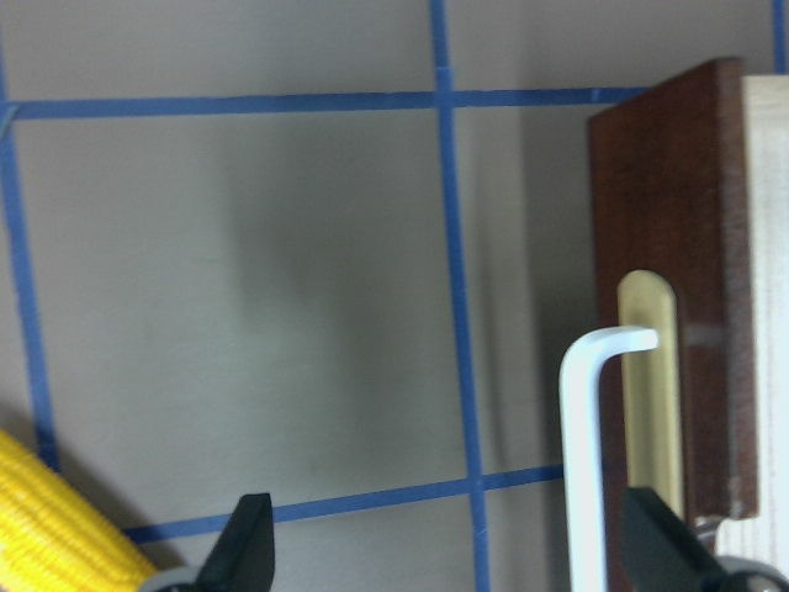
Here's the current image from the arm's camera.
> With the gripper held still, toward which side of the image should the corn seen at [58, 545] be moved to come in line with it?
right
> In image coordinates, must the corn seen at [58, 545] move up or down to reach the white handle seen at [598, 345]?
up
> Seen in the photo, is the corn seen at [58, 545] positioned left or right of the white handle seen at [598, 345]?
left
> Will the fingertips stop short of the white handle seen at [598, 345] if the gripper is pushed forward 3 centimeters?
yes
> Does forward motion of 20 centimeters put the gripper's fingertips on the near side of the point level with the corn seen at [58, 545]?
no
